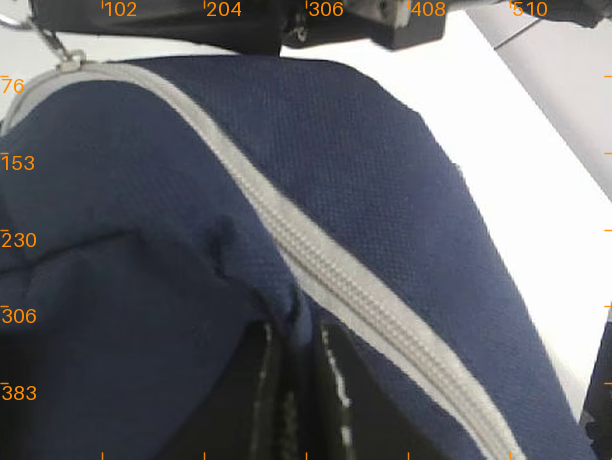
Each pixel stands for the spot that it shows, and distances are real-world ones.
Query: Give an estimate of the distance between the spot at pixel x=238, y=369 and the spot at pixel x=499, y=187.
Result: approx 55.6 centimetres
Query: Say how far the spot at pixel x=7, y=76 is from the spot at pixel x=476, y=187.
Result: Close to 41.1 centimetres.
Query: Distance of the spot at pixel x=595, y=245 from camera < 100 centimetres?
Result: yes
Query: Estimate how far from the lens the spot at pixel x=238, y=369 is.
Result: 9.8 centimetres from the camera.
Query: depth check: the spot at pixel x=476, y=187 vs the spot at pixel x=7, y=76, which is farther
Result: Farther: the spot at pixel x=476, y=187
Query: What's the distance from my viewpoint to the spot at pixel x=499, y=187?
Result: Close to 61.4 centimetres.
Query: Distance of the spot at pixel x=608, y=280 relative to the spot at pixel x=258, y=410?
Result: About 67.3 centimetres apart.
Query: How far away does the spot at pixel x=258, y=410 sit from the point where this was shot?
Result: Around 8.6 centimetres.
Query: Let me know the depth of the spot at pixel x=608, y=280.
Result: It's 67.7 centimetres away.
